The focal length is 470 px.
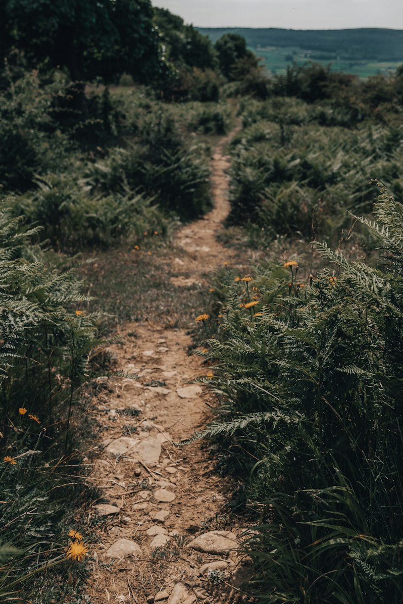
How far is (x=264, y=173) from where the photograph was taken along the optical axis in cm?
1017

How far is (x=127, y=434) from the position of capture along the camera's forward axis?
3.61 meters

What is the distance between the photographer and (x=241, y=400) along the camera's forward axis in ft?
11.0

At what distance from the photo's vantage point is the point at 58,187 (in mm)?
8284

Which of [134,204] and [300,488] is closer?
[300,488]

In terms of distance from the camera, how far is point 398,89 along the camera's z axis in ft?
74.7

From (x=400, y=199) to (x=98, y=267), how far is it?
5824 millimetres

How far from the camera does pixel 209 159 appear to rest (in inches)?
515

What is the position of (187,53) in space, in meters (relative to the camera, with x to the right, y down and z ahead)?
(-1.64, -29.33, 54.50)

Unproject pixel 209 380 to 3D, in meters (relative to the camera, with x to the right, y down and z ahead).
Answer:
(0.06, 0.59, 3.63)

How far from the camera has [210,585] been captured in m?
2.44

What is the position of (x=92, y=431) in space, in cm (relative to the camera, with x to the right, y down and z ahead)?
(-80, 94, 352)

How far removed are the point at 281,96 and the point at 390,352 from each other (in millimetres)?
28268

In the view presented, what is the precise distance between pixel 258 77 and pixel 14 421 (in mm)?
30861

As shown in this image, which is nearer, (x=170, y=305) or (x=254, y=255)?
(x=170, y=305)

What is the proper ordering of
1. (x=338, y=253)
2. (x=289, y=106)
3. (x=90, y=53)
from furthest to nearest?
(x=289, y=106) → (x=90, y=53) → (x=338, y=253)

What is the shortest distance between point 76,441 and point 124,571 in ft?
2.99

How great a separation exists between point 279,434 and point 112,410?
172cm

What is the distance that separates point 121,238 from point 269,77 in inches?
1019

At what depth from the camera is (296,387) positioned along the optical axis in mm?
2389

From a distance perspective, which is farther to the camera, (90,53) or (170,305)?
(90,53)

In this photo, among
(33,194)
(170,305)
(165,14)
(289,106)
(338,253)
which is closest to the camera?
(338,253)

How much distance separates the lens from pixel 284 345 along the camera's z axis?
2662 millimetres
